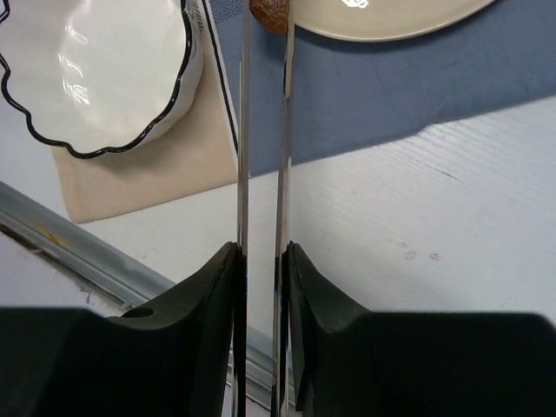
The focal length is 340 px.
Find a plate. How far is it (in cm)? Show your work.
Location: (360, 21)
Edge pixels: (296, 20), (457, 20)
Size in pixels = 457 - 296 = 161 px
Physical size ≈ 9.2 cm
Distance from the camera = focal length × physical size / size in pixels = 340 × 9.2 / 161 = 19.4 cm
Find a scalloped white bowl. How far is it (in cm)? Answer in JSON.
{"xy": [101, 77], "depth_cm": 24.7}
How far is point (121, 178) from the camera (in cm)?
25.9
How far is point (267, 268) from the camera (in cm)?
24.1
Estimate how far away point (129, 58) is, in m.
0.240
